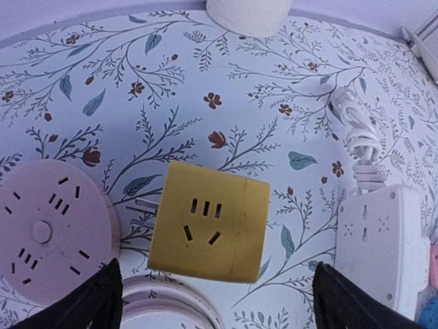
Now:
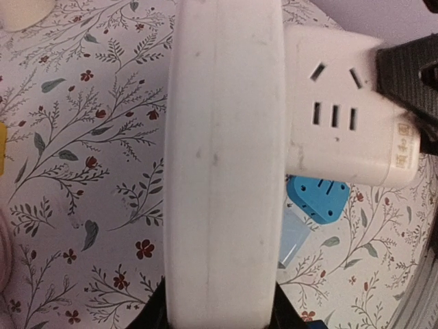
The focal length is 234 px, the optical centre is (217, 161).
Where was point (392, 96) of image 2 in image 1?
moved
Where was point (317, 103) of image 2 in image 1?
moved
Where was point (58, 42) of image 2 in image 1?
[299, 92]
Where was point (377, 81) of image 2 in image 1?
moved
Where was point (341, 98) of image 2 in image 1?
moved
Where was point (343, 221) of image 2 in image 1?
out of view
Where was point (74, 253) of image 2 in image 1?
out of view
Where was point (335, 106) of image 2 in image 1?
moved
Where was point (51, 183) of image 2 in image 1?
[294, 295]
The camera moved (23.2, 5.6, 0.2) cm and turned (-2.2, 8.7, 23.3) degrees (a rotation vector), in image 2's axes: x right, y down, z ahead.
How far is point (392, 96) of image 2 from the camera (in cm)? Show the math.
In image 1: it moved, so can't triangulate
Depth ≈ 5.9 cm
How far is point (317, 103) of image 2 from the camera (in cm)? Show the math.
In image 1: it moved, so can't triangulate
Depth ≈ 6.5 cm
